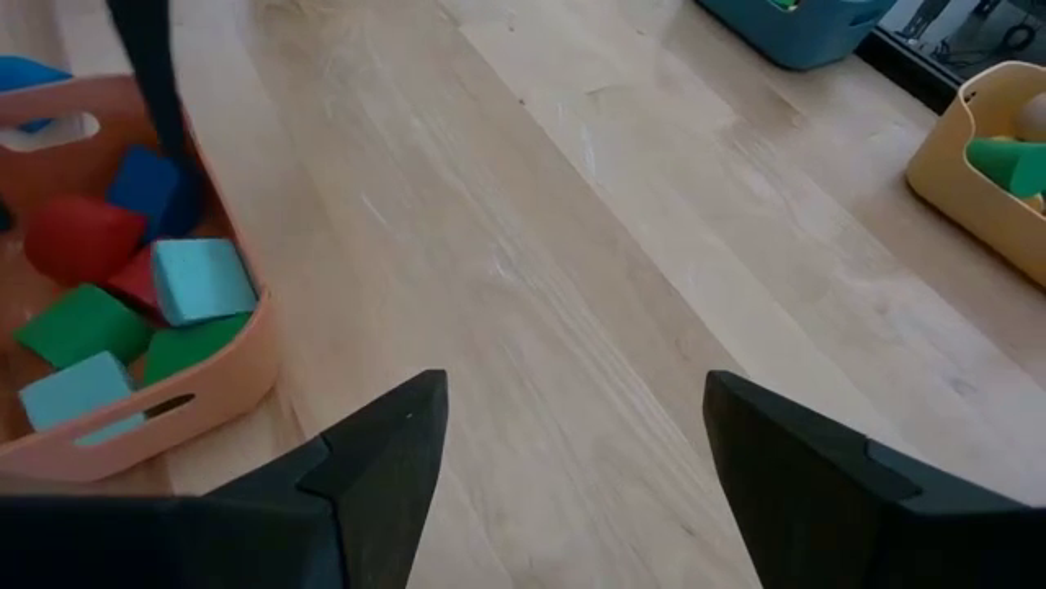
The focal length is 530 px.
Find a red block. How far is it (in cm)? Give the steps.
Location: (85, 234)
Edge pixels: (65, 282), (96, 199)
Size in the image = √((96 - 65)² + (282 - 199)²) = 89 px
True size ≈ 3.6 cm
Distance from the camera = focal length · true size / size in the image = 530 · 3.6 / 89 = 21.4 cm
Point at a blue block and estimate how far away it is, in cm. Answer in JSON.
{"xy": [205, 292], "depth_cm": 20.6}
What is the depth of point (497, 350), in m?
0.24
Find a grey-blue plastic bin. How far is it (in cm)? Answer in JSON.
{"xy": [808, 35], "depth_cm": 37.8}
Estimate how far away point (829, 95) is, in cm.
39.7
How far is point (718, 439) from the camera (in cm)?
9.9
